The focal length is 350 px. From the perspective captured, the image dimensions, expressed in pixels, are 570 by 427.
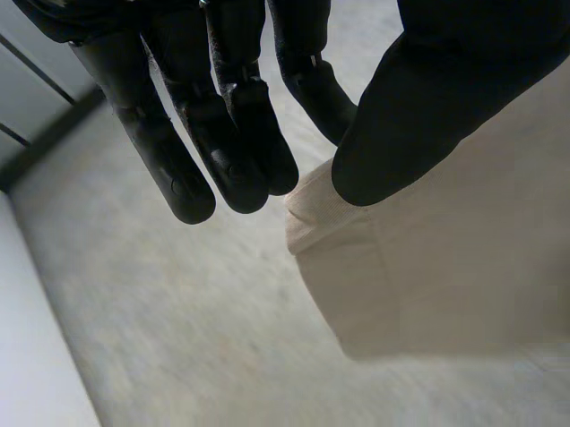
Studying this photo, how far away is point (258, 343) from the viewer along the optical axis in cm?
60.6

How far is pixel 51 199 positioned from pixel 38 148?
0.246 meters

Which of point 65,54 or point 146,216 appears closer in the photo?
point 146,216

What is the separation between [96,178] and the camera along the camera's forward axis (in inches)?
40.35

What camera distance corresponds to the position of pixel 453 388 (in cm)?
47.6

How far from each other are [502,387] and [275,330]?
339mm

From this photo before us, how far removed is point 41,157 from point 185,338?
0.939 m

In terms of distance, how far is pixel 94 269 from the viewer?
2.776 ft

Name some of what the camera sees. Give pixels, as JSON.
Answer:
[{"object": "beige garment", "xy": [447, 267]}]

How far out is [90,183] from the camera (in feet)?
3.358

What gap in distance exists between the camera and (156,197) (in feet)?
2.926

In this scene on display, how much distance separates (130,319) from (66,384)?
6.11 inches

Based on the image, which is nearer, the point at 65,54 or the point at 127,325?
the point at 127,325

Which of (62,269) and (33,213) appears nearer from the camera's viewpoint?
(62,269)

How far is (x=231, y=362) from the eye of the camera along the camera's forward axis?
0.608m

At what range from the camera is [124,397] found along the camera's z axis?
647 millimetres

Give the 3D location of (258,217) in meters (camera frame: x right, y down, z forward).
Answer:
(-0.056, 0.010, 0.744)

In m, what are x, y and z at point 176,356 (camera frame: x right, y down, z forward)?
(-0.203, 0.268, 0.653)
